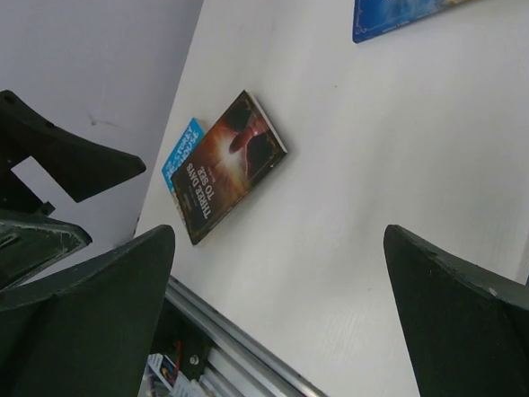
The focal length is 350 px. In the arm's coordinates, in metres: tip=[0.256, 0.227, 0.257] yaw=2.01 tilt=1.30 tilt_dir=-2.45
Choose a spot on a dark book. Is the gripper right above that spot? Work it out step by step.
Dark book: at (242, 147)
Going straight down, the gripper lands at: (453, 271)
Offset right in the picture ≈ -0.262 m
Offset up in the picture ≈ 0.193 m
Picture right, in the arm's axes = (cos(yaw), sin(yaw)) = (cos(2.01), sin(2.01)) = (-0.425, 0.905)
Picture up, in the arm's axes = (-sin(yaw), cos(yaw)) = (-0.905, -0.425)
Move = offset right × picture right + offset up × picture up = -0.262 × (-0.425, 0.905) + 0.193 × (-0.905, -0.425) = (-0.063, -0.319) m
New position = tip + move = (0.256, 0.227) + (-0.063, -0.319) = (0.193, -0.092) m
Length of the move = √((-0.063)² + (-0.319)²) = 0.325 m
Lined up (within 0.02 m)? 0.325 ≥ 0.02, so no
